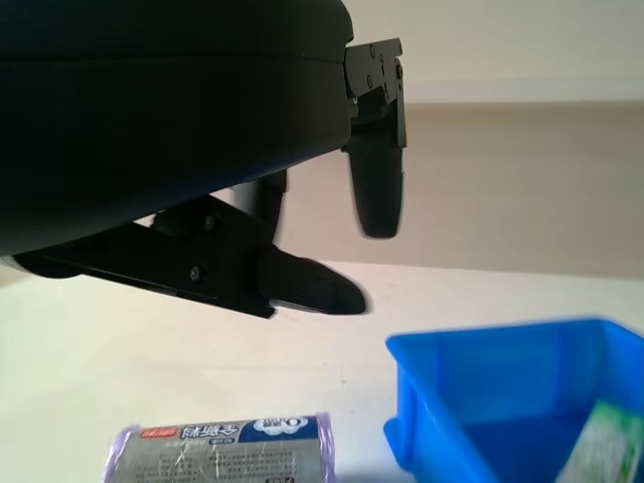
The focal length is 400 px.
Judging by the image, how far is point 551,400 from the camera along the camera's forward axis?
10.78 inches

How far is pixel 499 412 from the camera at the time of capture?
0.271 m

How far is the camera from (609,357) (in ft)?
0.854

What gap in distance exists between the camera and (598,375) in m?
0.268

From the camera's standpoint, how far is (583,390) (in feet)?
0.895

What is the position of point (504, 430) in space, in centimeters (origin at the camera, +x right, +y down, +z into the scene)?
(12.5, 13.1, 26.6)

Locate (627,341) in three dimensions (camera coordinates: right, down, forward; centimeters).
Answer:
(19.4, 6.6, 24.8)

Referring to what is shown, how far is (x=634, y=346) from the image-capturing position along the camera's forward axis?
243 mm

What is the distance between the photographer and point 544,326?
0.846 feet

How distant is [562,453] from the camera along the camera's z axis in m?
0.248

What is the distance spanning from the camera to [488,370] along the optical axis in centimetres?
25.9
